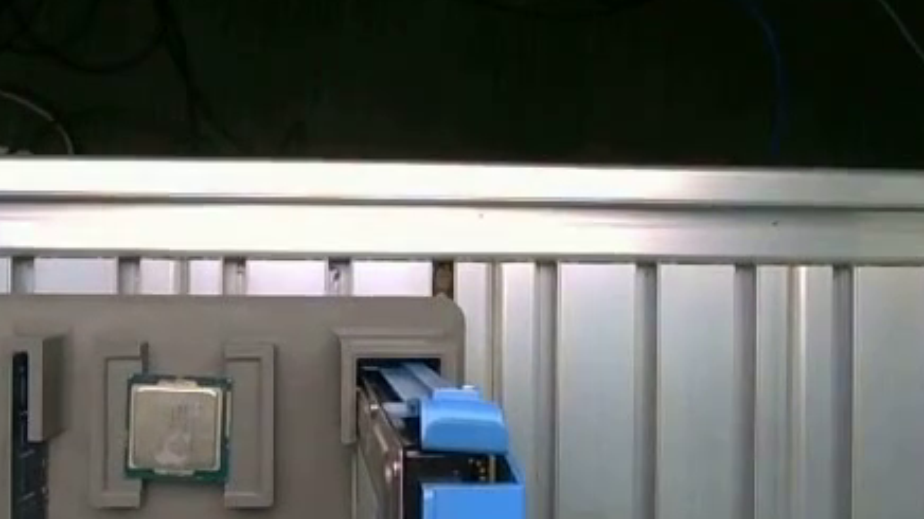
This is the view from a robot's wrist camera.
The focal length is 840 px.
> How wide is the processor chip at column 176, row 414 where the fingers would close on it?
About 4 cm.
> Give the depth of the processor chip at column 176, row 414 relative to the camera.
About 30 cm.
